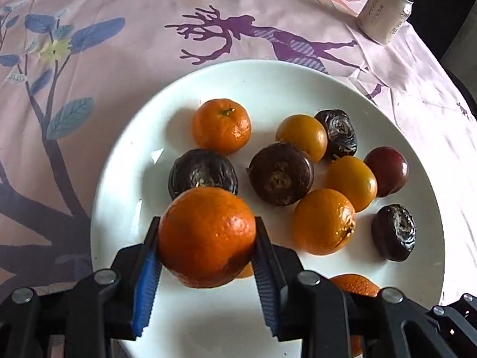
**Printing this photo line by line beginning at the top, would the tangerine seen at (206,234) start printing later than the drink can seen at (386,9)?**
Yes

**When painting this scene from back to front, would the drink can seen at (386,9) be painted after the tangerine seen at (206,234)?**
No

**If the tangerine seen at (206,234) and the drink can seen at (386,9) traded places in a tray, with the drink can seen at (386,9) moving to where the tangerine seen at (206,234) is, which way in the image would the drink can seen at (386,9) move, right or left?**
Left

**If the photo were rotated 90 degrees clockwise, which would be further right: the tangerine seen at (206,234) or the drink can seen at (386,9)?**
The drink can

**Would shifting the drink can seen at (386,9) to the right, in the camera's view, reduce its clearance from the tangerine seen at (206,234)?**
No

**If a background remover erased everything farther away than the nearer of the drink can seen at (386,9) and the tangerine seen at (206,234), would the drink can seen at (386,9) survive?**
No

